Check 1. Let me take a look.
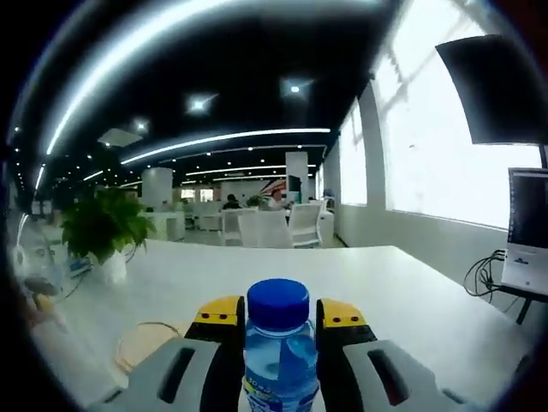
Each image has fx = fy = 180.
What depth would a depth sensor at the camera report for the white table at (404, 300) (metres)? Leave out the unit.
0.35
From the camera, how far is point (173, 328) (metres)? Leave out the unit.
0.26
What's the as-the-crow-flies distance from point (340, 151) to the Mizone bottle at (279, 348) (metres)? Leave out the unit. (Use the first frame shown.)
4.46
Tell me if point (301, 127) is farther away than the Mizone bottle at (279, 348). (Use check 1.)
yep
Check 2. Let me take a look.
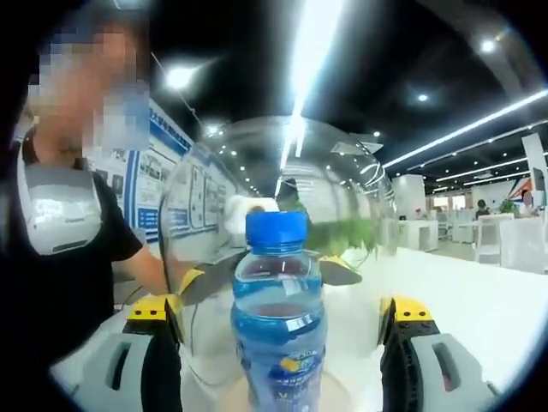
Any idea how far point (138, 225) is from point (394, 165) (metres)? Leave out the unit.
5.80
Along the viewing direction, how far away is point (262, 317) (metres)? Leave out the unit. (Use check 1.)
0.09
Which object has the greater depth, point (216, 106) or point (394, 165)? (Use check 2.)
point (394, 165)
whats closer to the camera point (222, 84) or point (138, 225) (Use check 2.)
point (138, 225)
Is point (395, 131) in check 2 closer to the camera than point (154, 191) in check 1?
yep
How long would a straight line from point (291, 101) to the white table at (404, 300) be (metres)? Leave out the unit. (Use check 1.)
3.46
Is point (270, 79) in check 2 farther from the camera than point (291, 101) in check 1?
nope
